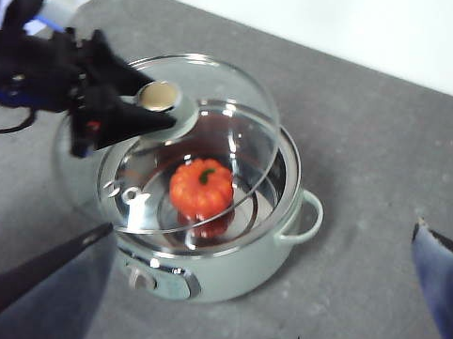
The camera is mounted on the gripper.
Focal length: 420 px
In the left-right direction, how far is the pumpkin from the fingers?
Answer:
left 79 millimetres
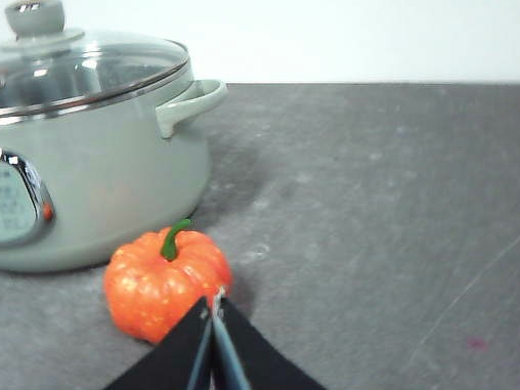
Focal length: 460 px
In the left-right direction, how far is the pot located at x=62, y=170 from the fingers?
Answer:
left 102 millimetres
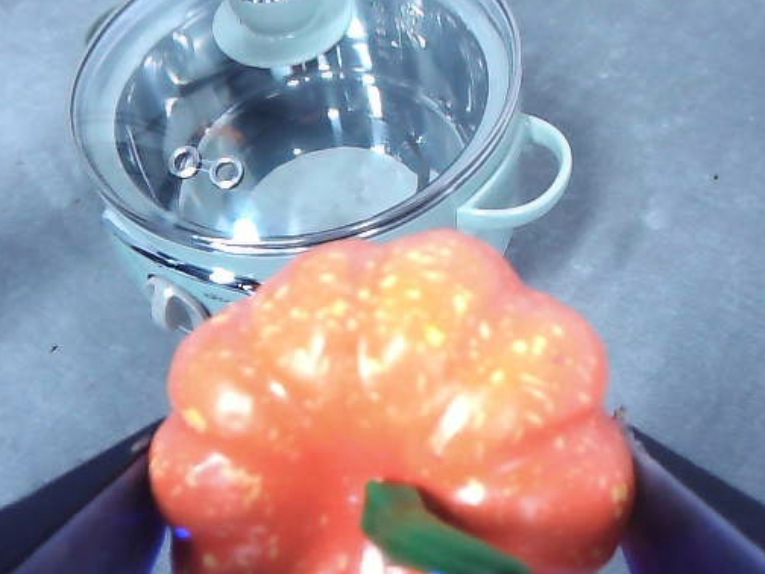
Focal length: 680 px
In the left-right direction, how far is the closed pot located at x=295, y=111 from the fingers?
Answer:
left 68 millimetres
